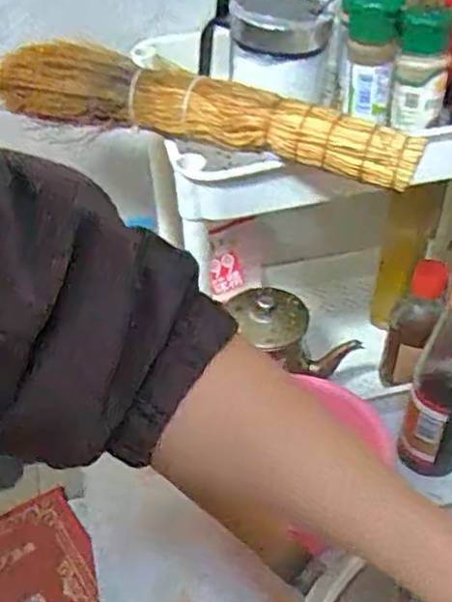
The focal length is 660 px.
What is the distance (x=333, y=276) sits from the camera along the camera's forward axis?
30.52 inches

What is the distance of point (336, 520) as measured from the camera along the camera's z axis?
286 millimetres

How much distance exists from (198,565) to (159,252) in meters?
0.361

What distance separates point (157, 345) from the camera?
0.920 feet

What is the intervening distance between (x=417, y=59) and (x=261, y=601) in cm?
42.9

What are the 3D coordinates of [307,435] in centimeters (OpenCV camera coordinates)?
(3.6, 5.9, 28.6)

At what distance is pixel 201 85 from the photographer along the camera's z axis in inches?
17.70

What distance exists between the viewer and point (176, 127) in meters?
0.456

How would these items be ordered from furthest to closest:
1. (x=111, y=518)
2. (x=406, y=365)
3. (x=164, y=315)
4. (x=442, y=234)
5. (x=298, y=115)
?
(x=442, y=234) → (x=406, y=365) → (x=111, y=518) → (x=298, y=115) → (x=164, y=315)

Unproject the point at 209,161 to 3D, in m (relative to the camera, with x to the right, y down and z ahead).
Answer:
(-0.011, -0.092, 0.470)

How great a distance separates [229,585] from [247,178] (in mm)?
329

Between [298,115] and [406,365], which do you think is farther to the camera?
[406,365]

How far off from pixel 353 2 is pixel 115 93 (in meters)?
0.185

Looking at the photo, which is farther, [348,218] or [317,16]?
[348,218]

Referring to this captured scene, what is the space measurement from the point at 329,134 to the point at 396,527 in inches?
9.57

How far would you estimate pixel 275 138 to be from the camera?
0.430m

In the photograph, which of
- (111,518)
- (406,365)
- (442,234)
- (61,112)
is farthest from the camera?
(442,234)

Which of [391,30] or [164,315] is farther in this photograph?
[391,30]

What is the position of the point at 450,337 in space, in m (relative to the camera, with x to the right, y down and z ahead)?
(0.210, 0.035, 0.616)

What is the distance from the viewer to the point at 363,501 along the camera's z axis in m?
0.279

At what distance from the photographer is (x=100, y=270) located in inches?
10.20

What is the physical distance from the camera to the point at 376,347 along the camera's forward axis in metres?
0.768

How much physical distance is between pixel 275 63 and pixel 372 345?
1.174 ft
